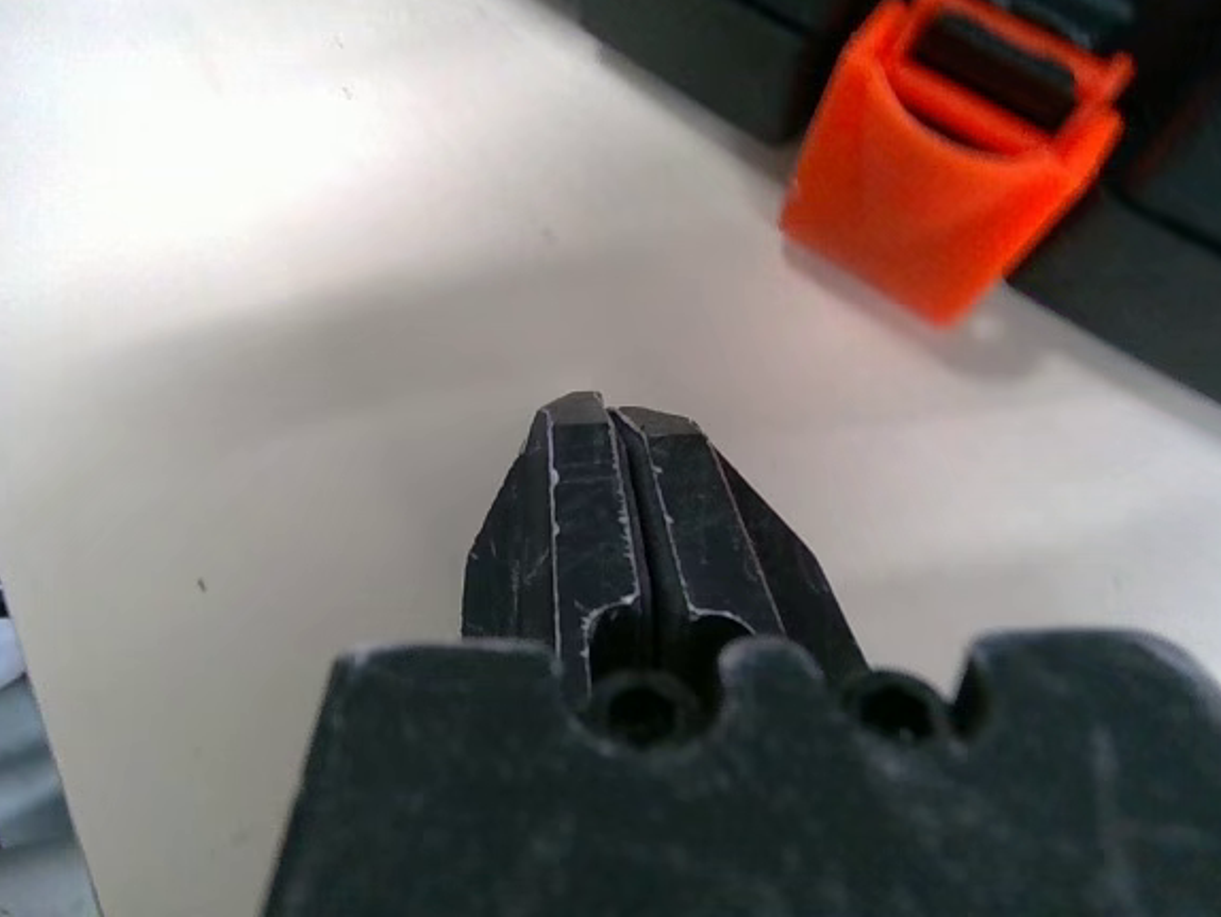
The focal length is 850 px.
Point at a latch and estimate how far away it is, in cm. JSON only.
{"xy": [954, 160], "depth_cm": 8.9}
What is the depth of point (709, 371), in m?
0.119
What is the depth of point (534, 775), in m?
0.050
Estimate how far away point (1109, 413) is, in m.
0.114
